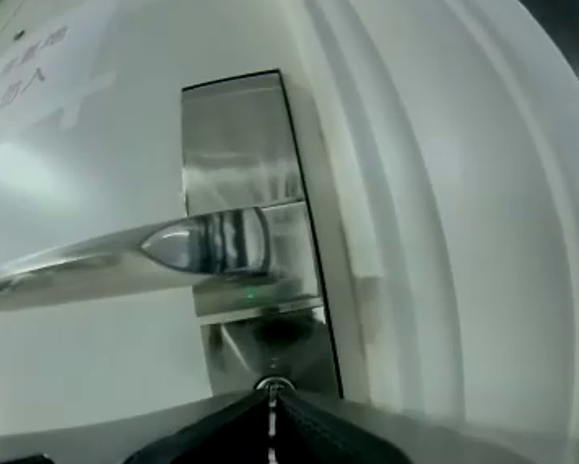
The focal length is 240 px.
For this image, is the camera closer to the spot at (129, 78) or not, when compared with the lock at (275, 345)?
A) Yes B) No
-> B
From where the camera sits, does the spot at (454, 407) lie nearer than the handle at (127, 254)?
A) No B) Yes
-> A
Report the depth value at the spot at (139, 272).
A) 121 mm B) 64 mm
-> B
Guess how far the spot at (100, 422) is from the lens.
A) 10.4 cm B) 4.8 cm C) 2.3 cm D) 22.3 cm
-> A
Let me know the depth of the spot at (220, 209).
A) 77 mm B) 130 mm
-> B
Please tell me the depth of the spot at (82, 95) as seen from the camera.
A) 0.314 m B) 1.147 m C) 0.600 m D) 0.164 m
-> D
